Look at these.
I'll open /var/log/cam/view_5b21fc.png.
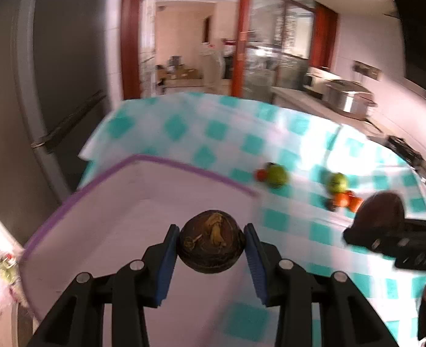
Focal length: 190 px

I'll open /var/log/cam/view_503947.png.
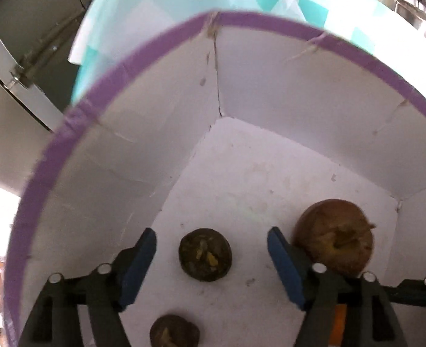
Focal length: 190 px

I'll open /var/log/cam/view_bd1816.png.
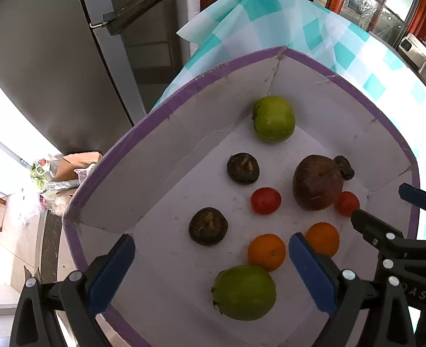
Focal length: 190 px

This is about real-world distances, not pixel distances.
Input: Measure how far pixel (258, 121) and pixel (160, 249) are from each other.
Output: 7.8 inches
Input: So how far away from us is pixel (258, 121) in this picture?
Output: 9.1 inches
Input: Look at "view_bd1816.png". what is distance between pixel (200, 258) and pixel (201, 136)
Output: 5.4 inches
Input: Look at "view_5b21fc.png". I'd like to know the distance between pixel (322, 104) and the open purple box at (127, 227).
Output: 52.1 inches
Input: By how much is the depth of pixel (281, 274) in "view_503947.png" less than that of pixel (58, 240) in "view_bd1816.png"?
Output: 29.5 inches
